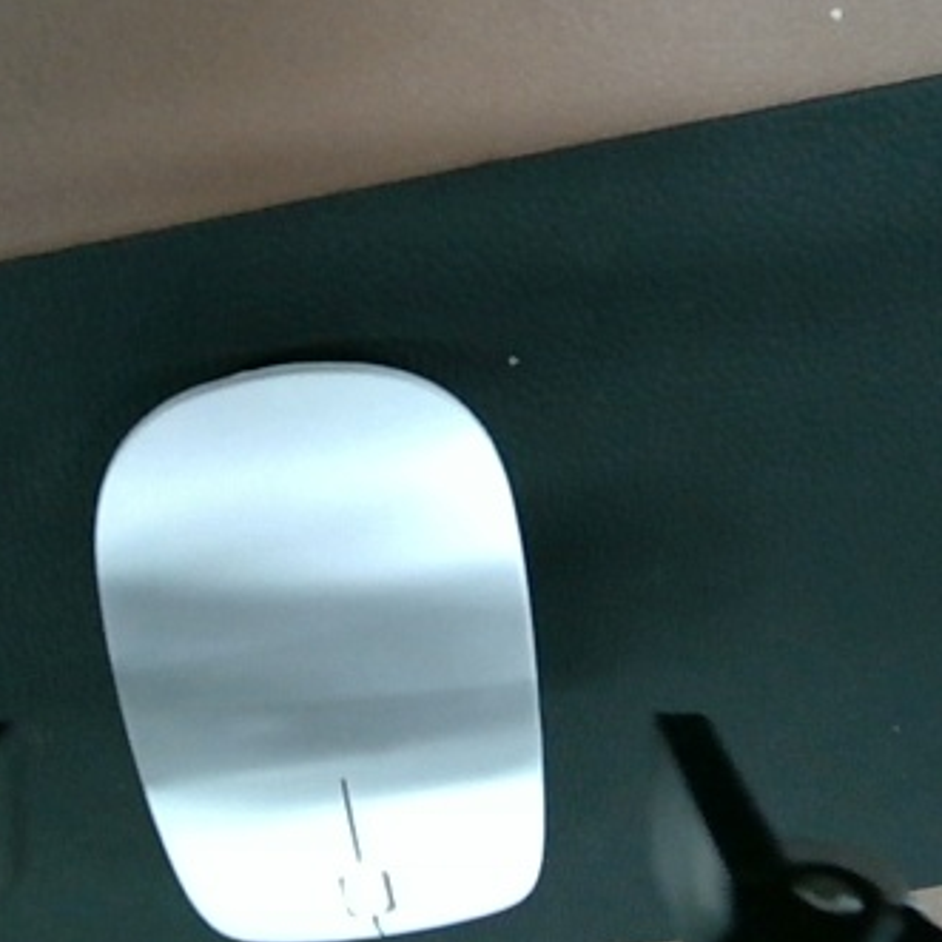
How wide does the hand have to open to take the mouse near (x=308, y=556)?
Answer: 5.9 centimetres
